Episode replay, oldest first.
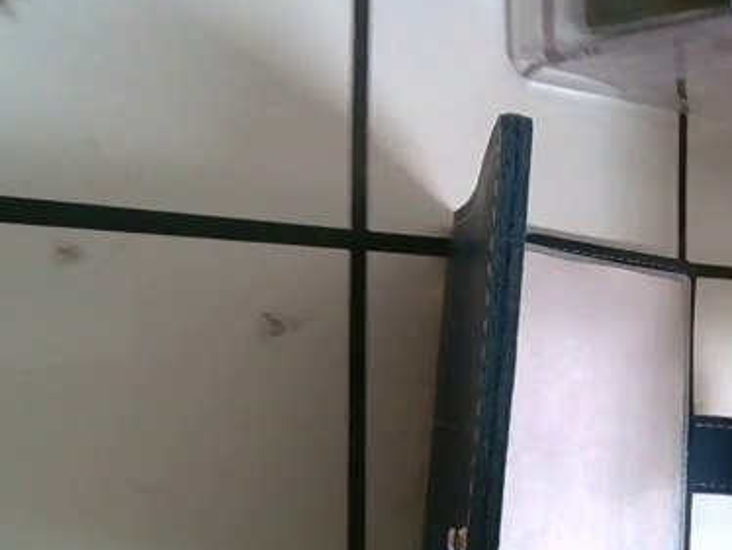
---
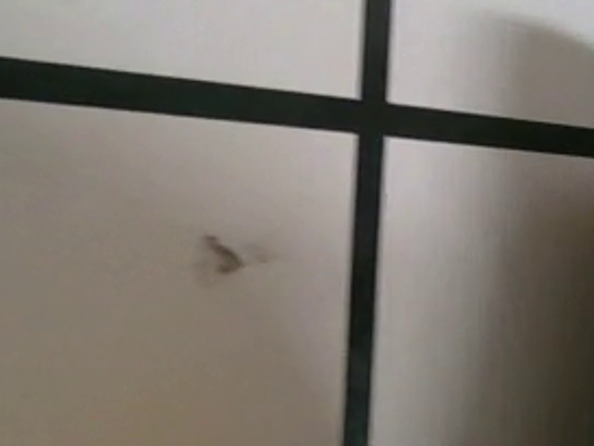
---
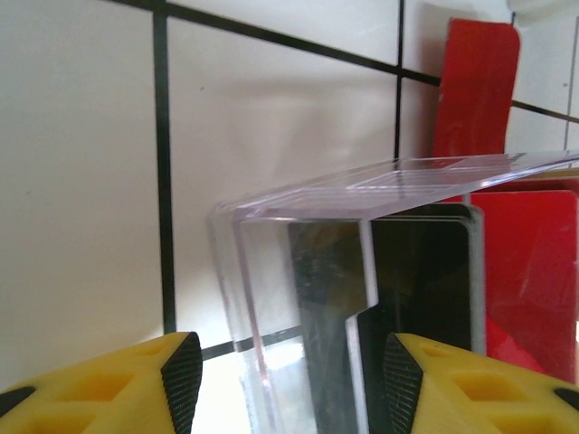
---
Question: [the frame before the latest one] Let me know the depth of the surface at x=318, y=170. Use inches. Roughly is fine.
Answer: 4

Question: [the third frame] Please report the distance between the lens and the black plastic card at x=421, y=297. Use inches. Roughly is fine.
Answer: 4

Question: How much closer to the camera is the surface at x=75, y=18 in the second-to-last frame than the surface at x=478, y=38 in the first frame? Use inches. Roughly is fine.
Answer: 3

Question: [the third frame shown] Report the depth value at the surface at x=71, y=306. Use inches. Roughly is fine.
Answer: 3

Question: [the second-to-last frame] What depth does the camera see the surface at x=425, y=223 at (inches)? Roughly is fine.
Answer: 4

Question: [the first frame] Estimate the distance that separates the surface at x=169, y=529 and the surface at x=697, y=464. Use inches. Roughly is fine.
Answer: 5

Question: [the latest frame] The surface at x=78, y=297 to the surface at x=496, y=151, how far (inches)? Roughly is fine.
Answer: 8

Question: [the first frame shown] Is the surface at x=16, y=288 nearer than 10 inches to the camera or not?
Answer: yep

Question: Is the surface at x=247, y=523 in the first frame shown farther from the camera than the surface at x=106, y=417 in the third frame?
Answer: yep

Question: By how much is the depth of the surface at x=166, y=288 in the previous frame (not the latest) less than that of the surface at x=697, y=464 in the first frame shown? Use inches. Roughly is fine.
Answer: 4

